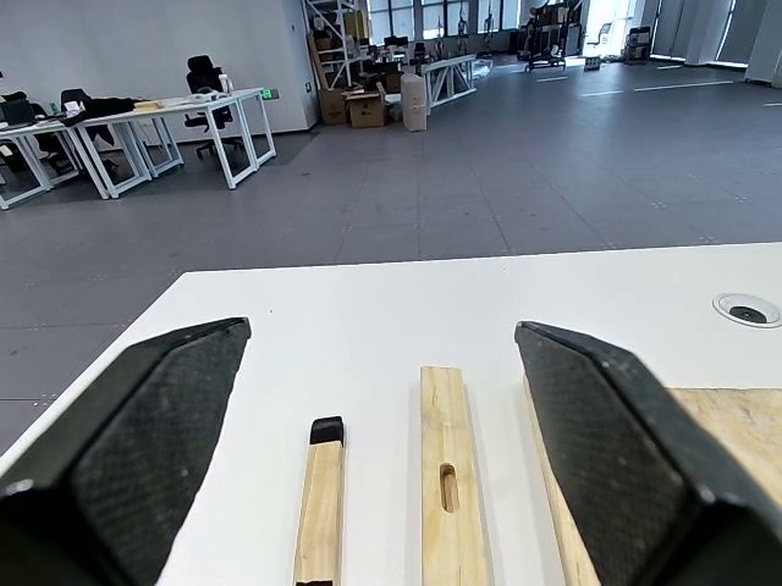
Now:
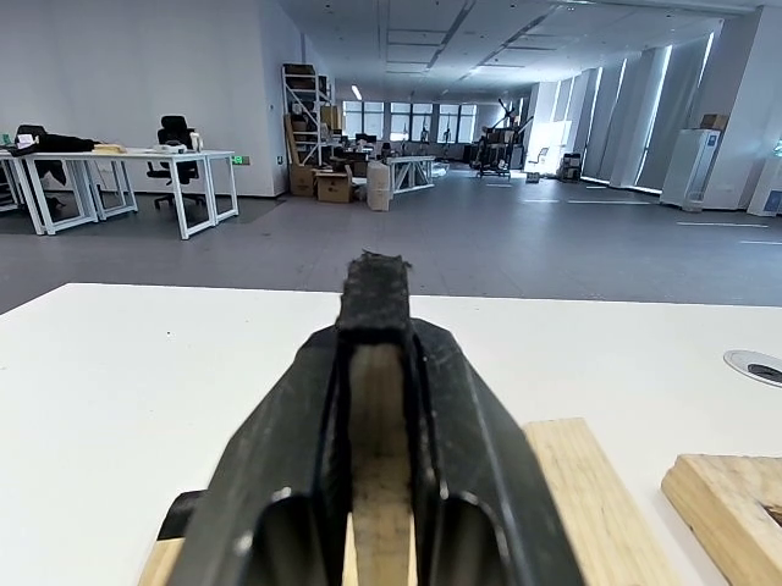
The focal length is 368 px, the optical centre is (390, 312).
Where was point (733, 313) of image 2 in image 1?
[742, 259]
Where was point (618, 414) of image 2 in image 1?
hidden
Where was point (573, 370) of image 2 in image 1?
hidden
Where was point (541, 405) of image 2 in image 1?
hidden
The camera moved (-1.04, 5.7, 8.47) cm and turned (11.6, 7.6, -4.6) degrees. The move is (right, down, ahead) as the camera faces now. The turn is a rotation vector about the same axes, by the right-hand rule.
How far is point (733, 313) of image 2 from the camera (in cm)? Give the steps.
In image 1: (742, 259)
Lens distortion: small
With the camera's turn undone = (742, 259) rotated by (-11.6, -7.6, 4.6) degrees = (658, 359)
Shift in x = 658 − 733 = -75 px
Pixels from centre = 658 − 390 = 268 px
Depth = (focal length × move right − pixels from centre × move ahead) / shift = (368 × (-1.04) − 268 × 8.47) / (-75) = (-382.72 − 2269.96) / (-75) = -2652.68 / (-75) = 35.4 cm
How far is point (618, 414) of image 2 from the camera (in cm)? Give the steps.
In image 1: hidden, so can't triangulate
Estimated depth ≈ 22.7 cm
